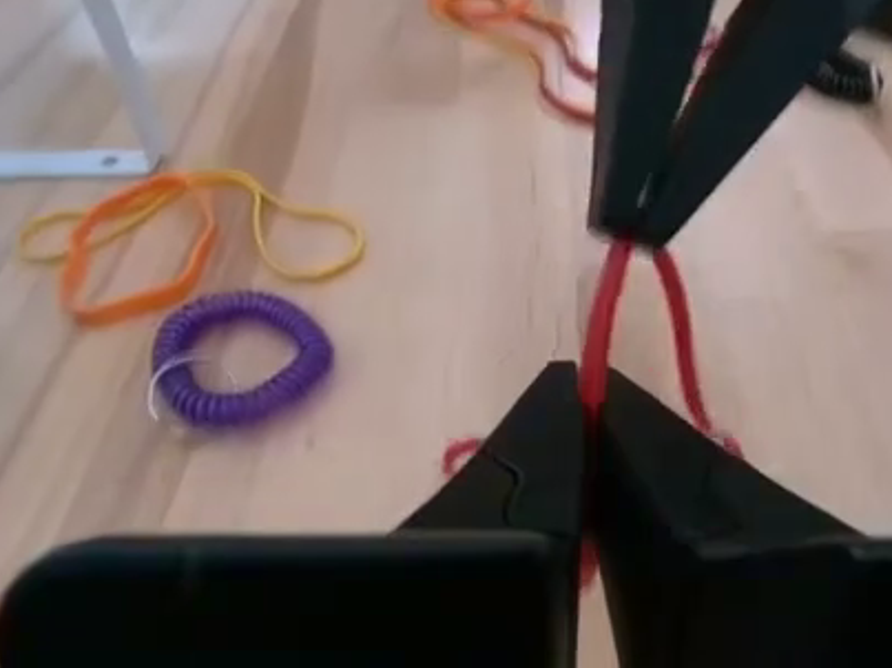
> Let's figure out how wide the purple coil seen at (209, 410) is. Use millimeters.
52
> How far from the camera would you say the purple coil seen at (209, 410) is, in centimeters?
20.0
